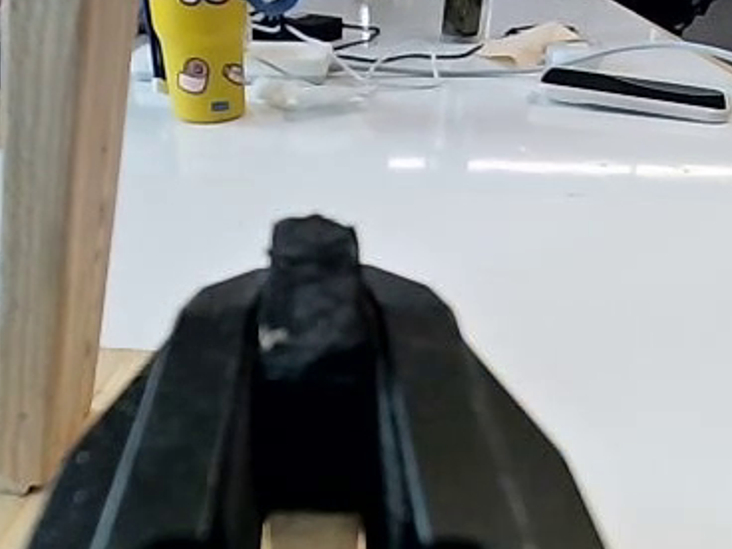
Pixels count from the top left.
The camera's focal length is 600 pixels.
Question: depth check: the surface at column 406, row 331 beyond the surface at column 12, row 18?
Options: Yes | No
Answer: No

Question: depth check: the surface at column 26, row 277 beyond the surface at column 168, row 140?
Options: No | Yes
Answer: No

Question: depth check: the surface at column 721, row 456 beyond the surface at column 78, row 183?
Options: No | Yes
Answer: Yes

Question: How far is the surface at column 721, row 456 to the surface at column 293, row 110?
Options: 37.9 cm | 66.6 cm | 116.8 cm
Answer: 37.9 cm

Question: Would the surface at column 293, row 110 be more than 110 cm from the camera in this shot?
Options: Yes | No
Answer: No

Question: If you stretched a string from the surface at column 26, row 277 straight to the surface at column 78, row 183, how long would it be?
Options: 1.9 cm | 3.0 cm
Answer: 3.0 cm

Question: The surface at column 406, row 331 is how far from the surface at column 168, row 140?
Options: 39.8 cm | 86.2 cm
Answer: 39.8 cm

